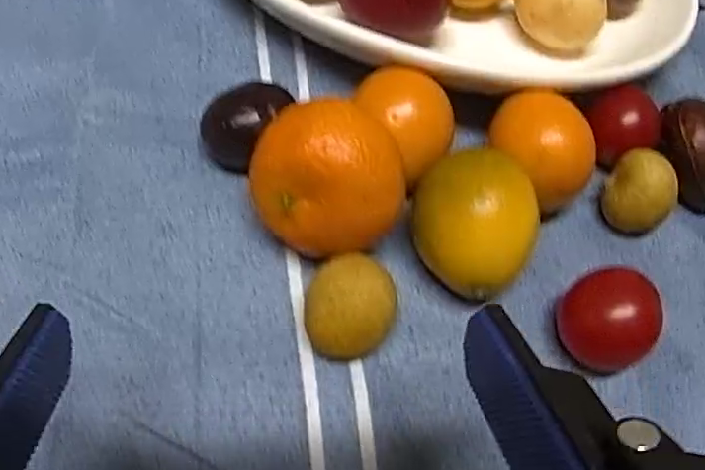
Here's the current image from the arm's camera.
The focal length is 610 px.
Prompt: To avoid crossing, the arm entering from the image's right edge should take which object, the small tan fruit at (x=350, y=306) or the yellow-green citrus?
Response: the yellow-green citrus

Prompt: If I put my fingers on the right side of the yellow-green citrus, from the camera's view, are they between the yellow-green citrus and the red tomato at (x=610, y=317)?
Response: yes

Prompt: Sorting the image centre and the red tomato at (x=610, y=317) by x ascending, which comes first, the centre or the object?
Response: the centre

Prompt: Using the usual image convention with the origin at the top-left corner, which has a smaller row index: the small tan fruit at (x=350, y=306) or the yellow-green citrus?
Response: the yellow-green citrus

